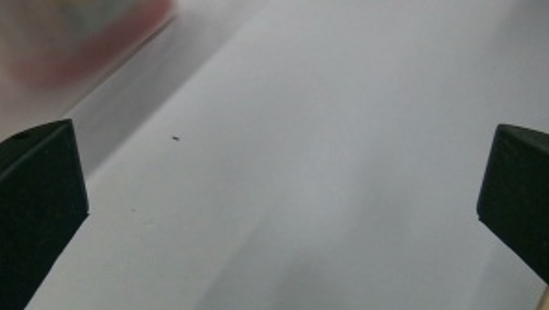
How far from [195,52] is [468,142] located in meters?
0.133

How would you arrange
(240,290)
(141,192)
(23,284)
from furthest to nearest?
(141,192), (240,290), (23,284)

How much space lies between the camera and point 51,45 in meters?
0.160

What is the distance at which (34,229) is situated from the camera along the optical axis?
71mm

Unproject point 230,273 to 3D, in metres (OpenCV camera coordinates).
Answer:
(-0.015, 0.042, 0.142)

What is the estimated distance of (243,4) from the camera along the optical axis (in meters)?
0.221

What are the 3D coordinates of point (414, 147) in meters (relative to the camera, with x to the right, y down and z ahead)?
(0.056, -0.003, 0.163)

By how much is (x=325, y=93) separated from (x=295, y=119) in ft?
0.063

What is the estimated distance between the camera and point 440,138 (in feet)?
0.540

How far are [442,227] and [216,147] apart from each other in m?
0.092

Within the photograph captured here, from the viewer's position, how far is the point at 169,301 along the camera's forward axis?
0.453 feet

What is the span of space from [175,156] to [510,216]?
12.6cm

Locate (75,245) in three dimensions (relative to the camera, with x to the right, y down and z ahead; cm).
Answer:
(-7.7, 3.5, 15.1)

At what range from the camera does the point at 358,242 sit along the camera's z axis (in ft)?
0.473

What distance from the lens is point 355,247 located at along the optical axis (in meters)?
0.143

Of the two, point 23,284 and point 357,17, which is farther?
point 357,17

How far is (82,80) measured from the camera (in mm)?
184

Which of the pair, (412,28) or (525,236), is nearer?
(525,236)

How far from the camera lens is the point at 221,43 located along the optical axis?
20.5 centimetres

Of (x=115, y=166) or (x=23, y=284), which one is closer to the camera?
(x=23, y=284)

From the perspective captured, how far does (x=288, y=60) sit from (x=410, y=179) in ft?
0.266

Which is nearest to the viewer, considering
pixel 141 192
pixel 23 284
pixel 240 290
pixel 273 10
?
pixel 23 284

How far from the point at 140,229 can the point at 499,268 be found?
0.417 feet
